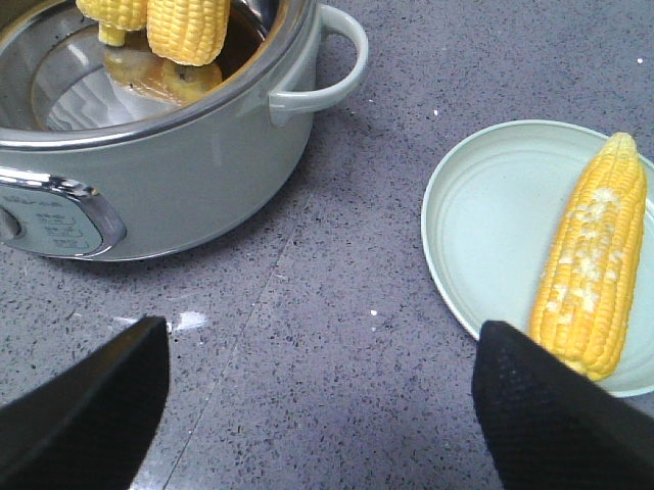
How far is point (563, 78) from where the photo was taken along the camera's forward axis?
446 mm

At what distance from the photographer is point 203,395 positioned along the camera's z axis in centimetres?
30.0

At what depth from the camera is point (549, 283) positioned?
1.021 feet

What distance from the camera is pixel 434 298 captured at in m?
0.339

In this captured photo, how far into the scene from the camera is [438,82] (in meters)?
0.433

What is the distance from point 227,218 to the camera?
0.305m

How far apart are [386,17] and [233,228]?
267 mm

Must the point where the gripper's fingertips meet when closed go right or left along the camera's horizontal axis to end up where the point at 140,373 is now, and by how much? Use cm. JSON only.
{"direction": "left", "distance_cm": 3.8}

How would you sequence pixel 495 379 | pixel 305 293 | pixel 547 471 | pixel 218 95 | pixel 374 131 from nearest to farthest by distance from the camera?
pixel 547 471
pixel 495 379
pixel 218 95
pixel 305 293
pixel 374 131

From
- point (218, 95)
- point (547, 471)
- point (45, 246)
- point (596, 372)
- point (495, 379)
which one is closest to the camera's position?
point (547, 471)

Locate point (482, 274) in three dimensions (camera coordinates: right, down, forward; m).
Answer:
(0.104, 0.030, 0.342)

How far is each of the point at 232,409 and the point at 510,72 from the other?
0.355 meters

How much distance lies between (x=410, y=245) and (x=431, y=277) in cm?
2.7

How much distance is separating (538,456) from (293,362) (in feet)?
0.759

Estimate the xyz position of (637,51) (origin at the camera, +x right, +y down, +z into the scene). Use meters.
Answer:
(0.284, -0.164, 0.470)

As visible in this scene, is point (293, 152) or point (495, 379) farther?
point (293, 152)

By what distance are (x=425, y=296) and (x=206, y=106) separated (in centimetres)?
19.1

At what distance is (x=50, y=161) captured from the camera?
0.727 feet

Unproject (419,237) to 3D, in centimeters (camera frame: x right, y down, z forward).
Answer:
(6.5, 0.5, 36.0)

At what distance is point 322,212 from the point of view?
0.364m

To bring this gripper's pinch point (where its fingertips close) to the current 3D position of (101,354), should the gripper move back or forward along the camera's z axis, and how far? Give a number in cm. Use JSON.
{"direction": "back", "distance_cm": 2.4}

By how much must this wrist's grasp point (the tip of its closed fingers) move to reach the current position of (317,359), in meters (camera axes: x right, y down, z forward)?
(-0.007, 0.051, 0.194)

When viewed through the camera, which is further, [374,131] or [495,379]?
[374,131]

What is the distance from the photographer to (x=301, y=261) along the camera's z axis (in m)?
0.345

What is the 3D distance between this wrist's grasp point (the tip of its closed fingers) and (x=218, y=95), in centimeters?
15.7

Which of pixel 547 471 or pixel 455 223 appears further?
pixel 455 223
